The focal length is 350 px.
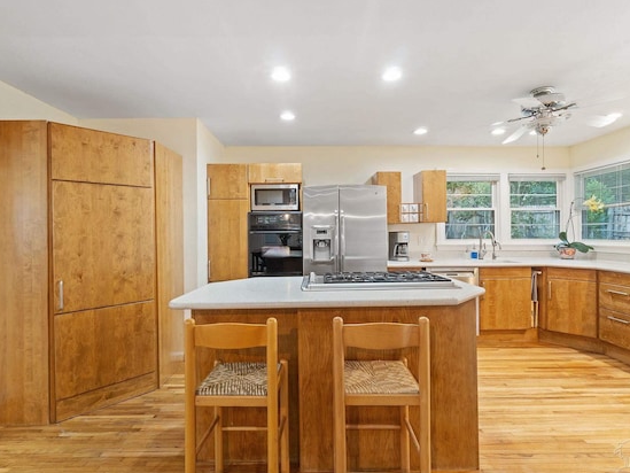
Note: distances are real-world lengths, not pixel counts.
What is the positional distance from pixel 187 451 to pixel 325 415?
0.67 metres

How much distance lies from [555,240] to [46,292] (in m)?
5.50

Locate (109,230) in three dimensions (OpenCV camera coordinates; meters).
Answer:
(-1.53, -0.05, 2.62)

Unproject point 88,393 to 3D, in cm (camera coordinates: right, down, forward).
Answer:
(-161, 112, 251)

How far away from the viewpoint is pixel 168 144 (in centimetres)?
344

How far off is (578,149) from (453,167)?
61.2 inches

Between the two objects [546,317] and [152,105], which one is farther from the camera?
[546,317]

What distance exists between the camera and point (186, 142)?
3433 millimetres

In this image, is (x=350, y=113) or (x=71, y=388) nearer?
(x=71, y=388)

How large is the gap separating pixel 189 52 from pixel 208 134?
1.65 metres

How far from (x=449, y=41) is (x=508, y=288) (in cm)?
285

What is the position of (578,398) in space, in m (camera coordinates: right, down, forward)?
(1.98, 1.22, 2.68)

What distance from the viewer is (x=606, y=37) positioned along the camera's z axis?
2.06m

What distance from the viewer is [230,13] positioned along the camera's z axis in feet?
5.98

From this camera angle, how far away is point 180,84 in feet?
8.75

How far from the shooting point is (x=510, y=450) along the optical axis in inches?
80.9

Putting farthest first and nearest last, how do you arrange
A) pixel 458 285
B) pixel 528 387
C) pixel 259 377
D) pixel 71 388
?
pixel 528 387 > pixel 71 388 > pixel 458 285 > pixel 259 377

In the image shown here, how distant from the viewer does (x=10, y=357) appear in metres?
2.32

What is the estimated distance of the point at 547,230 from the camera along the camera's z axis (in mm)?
4728

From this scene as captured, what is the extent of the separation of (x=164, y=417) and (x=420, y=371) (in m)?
1.90

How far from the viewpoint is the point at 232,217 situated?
3845mm

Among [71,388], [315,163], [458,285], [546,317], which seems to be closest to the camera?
[458,285]

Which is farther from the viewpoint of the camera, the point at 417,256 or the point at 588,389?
the point at 417,256
